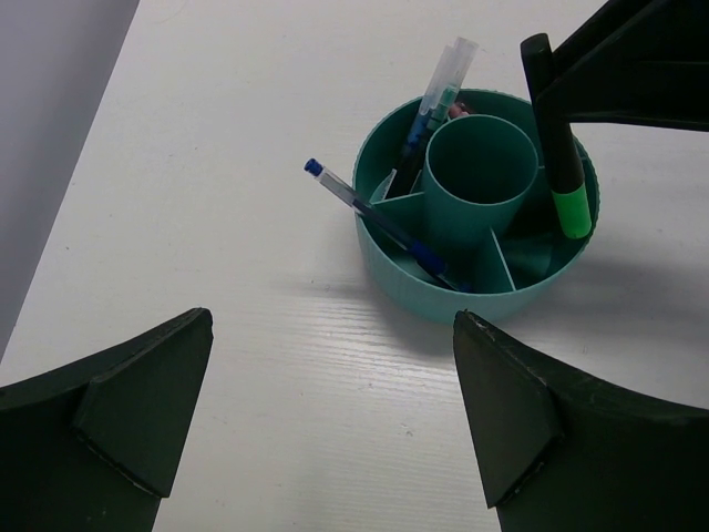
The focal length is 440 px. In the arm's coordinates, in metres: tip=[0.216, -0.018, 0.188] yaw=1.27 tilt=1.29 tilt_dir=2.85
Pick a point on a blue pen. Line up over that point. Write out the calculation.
Blue pen: pixel (429, 261)
Going straight down, the gripper lands at: (349, 391)
Offset right in the image ~ 0.053 m
Offset up in the image ~ 0.070 m
Image right, in the arm's axes = (cos(yaw), sin(yaw)) = (cos(1.27), sin(1.27)) = (0.296, 0.955)
Image up, in the arm's axes = (-sin(yaw), cos(yaw)) = (-0.955, 0.296)
Move = offset right * image right + offset up * image up = 0.053 * (0.296, 0.955) + 0.070 * (-0.955, 0.296) = (-0.051, 0.071) m
New position = tip + move = (0.216, -0.018) + (-0.051, 0.071) = (0.165, 0.053) m
Distance to move = sqrt((-0.051)**2 + 0.071**2) = 0.087 m
Lined up to begin with (within 0.02 m)? 0.087 >= 0.02, so no
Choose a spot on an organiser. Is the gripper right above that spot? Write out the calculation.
Organiser: pixel (481, 210)
Going straight down, the gripper lands at: (349, 391)
Offset right in the image ~ 0.076 m
Offset up in the image ~ 0.080 m
Image right, in the arm's axes = (cos(yaw), sin(yaw)) = (cos(1.27), sin(1.27)) = (0.296, 0.955)
Image up, in the arm's axes = (-sin(yaw), cos(yaw)) = (-0.955, 0.296)
Move = offset right * image right + offset up * image up = 0.076 * (0.296, 0.955) + 0.080 * (-0.955, 0.296) = (-0.054, 0.096) m
New position = tip + move = (0.216, -0.018) + (-0.054, 0.096) = (0.162, 0.078) m
Distance to move = sqrt((-0.054)**2 + 0.096**2) = 0.110 m
Lined up (within 0.02 m)? 0.110 >= 0.02, so no
